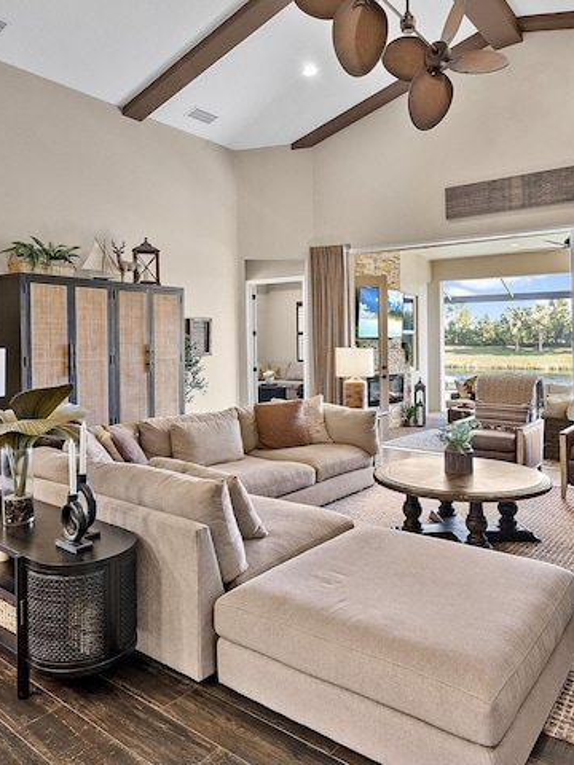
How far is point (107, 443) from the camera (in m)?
3.648
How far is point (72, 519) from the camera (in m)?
2.211
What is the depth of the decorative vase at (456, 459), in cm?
374.6
